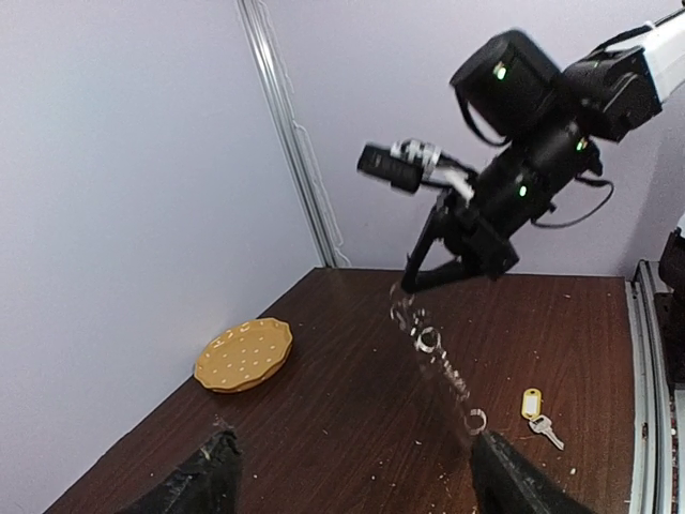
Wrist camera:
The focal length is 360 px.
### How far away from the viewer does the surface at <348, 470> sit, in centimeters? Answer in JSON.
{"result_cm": 37.1}

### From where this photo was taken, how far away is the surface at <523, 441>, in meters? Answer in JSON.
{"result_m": 0.334}

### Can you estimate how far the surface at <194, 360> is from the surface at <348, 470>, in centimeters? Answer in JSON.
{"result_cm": 40.4}

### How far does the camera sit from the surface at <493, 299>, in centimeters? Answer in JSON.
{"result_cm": 58.6}

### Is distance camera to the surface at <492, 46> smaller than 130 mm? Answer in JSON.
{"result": false}

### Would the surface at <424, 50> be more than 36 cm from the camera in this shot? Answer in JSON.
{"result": true}

